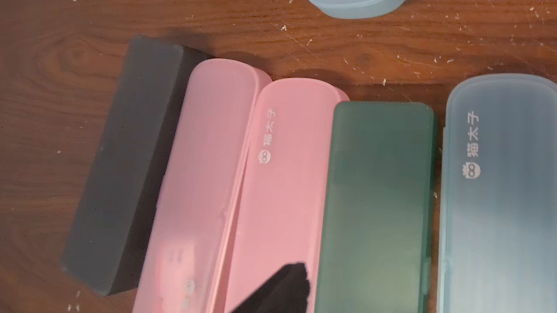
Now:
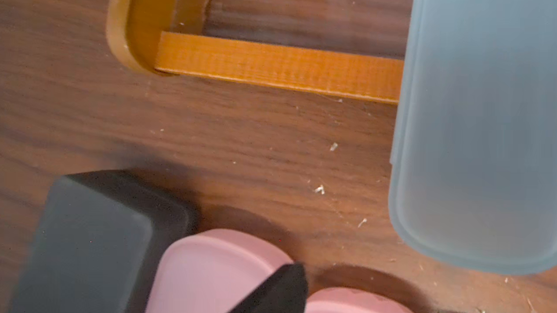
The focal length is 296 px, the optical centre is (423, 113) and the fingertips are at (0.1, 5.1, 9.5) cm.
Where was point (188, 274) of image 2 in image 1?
[206, 78]
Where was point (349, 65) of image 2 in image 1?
out of view
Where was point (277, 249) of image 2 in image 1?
[259, 66]
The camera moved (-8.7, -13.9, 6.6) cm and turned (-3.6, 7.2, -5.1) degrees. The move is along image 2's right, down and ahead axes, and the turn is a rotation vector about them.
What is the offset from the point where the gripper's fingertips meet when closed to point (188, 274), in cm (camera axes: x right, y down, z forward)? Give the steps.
In image 1: (206, 78)
Lens distortion: small
Corrected for the turn = (206, 78) rotated by (3.6, -7.2, 5.1) degrees = (145, 31)
Parallax in y = 31 − 274 = -243 px
Pixels from centre = 31 − 113 = -82 px
Depth = (focal length × move down − pixels from centre × move ahead) ÷ parallax = (296 × (-13.9) − (-82) × 6.6) ÷ (-243) = (-4114.4 − (-541.2)) ÷ (-243) = -3573.2 ÷ (-243) = 14.7 cm
Right of the camera ≈ -11.8 cm
Down from the camera ≈ 7.5 cm
Offset = (right, down, depth) − fingertips = (-11.8, 7.5, 14.7) − (0.1, 5.1, 9.5) = (-11.9, 2.4, 5.2) cm
Is that point where the fingertips would close? no
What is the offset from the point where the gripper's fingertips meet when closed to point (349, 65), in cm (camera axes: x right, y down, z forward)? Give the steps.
In image 1: out of view, so can't triangulate
Depth ≈ 15.0 cm
Right of the camera = (x − centre x) × depth ÷ focal length = (349 − 423) × 15.0 ÷ 296 = -3.8 cm
Down from the camera = (y − centre y) × depth ÷ focal length = (65 − 113) × 15.0 ÷ 296 = -2.4 cm
Offset = (right, down, depth) − fingertips = (-3.8, -2.4, 15.0) − (0.1, 5.1, 9.5) = (-3.9, -7.5, 5.5) cm
Is that point where the fingertips would close? no
